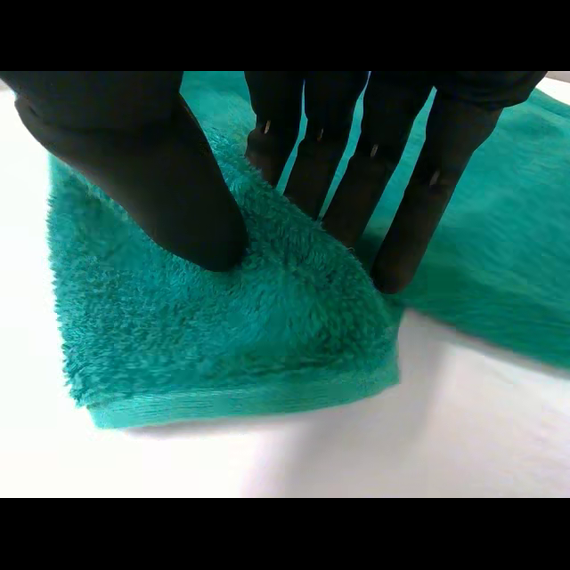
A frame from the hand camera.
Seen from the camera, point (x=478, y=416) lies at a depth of 12.4 cm.
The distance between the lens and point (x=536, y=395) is 12.7 cm.
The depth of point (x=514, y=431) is 12.1 cm.
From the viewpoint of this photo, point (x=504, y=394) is 12.8 cm away.
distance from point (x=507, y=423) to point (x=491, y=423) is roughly 0.6 cm
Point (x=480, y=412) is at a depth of 12.4 cm.
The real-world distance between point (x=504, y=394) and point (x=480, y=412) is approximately 1.3 cm.
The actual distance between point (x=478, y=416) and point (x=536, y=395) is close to 2.5 cm.
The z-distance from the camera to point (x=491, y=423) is 12.2 cm.
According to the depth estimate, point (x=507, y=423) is 12.2 cm from the camera.
